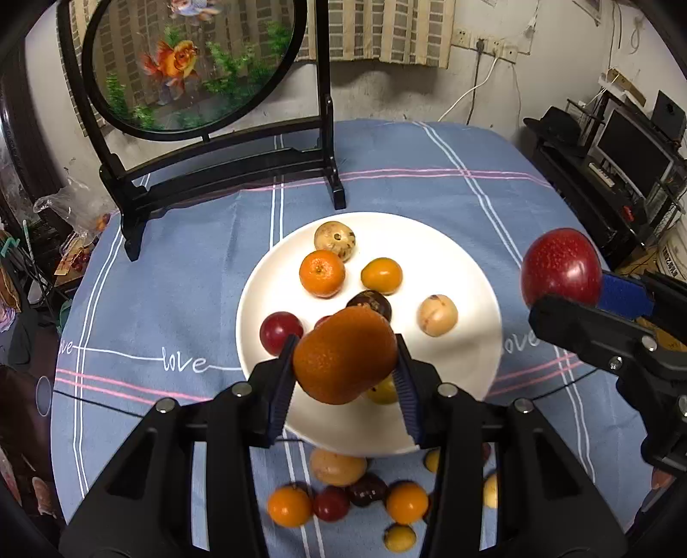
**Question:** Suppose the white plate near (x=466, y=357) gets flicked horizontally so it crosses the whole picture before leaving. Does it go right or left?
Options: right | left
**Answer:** left

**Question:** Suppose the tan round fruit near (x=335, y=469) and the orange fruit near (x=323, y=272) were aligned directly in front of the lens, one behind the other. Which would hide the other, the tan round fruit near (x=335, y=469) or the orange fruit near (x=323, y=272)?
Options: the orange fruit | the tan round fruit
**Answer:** the tan round fruit

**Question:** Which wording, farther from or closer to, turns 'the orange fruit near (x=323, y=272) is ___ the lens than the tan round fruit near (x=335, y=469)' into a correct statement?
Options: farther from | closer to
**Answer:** farther from

